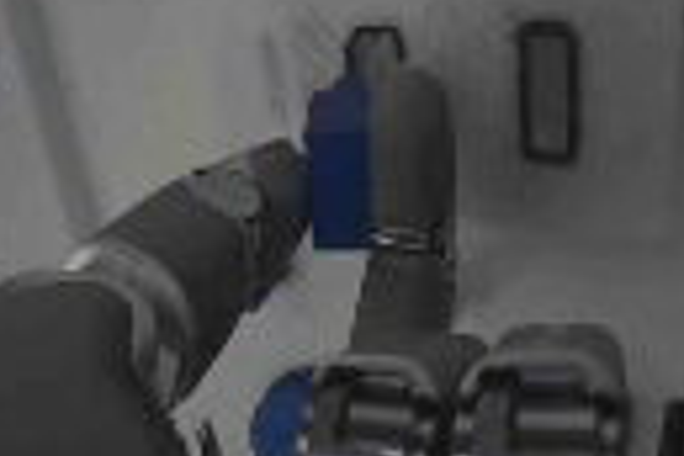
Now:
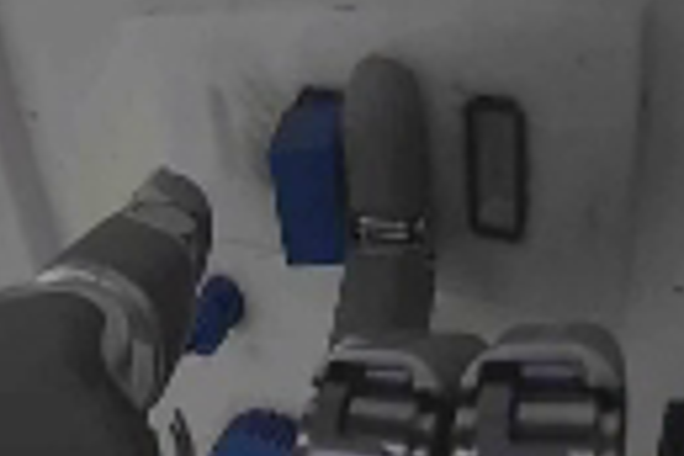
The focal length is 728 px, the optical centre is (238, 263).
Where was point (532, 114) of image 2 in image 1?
[583, 35]
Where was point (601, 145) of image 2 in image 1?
[650, 63]
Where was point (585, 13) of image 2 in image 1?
out of view
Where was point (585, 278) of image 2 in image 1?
[636, 197]
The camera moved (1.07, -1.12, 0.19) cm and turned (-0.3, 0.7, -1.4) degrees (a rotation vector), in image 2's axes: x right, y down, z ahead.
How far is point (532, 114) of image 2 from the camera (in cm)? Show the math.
Match in image 1: (583, 35)
Lens distortion: too large to triangulate
Depth ≈ 11.9 cm
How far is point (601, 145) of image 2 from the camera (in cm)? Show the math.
Match in image 1: (650, 63)
Lens distortion: too large to triangulate
Depth ≈ 11.3 cm
